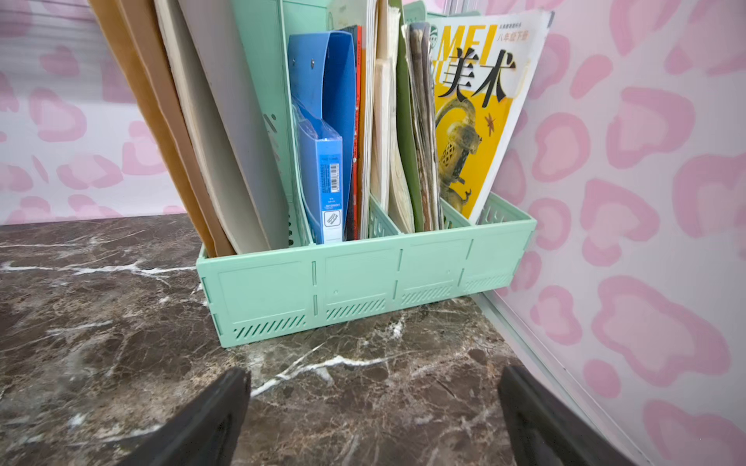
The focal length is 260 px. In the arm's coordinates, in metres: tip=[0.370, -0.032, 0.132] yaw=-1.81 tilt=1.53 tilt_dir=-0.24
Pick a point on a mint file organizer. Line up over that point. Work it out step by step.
Mint file organizer: pixel (363, 283)
Spot straight below the gripper: below the picture
Offset right in the picture ≈ -0.004 m
Offset up in the picture ≈ 0.135 m
Picture right, in the arm's axes = (cos(yaw), sin(yaw)) = (cos(-1.81), sin(-1.81)) = (-0.237, -0.972)
Picture up, in the arm's axes = (-sin(yaw), cos(yaw)) = (0.972, -0.237)
Move = offset right * picture right + offset up * picture up = -0.004 * (-0.237, -0.972) + 0.135 * (0.972, -0.237) = (0.132, -0.028) m
New position = tip + move = (0.370, -0.032) + (0.132, -0.028) = (0.502, -0.060) m
Length of the move = sqrt(0.132^2 + (-0.028)^2) = 0.135 m
Already lined up (within 0.02 m)? 0.135 >= 0.02, so no
